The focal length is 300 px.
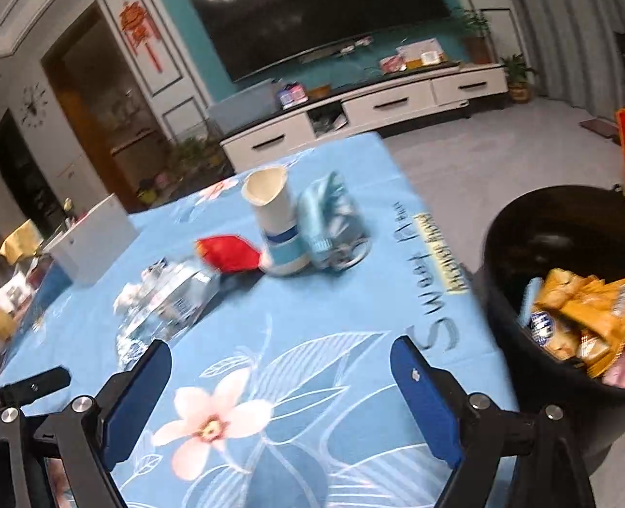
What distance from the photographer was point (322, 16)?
1.535m

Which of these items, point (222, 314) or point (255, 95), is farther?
point (255, 95)

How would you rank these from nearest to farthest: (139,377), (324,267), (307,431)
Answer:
(139,377)
(307,431)
(324,267)

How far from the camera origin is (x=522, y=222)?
0.739ft

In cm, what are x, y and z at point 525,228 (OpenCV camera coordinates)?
(20.1, -2.5, 22.8)

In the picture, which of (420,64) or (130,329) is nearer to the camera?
(130,329)

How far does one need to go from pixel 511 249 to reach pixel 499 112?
2034 millimetres

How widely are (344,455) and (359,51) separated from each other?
7.236 feet

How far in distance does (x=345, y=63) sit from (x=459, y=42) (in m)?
0.913

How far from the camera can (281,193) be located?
21.2 centimetres

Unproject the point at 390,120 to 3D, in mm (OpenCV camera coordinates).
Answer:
(513, -846, 1725)

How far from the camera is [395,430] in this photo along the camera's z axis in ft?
0.428

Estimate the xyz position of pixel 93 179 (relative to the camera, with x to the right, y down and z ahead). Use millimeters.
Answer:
(-2133, -760, 2292)

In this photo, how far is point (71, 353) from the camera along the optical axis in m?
0.303

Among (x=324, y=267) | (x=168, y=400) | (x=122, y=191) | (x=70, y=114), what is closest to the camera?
(x=168, y=400)

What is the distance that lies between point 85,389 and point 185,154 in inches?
81.44

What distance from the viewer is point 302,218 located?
0.786ft

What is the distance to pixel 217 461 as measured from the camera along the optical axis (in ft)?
0.470

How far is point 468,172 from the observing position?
114.8 cm

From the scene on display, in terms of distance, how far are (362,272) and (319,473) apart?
15.6 centimetres

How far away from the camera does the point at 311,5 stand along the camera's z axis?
1483 millimetres

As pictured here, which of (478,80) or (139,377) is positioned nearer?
(139,377)

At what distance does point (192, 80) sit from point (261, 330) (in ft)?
7.433
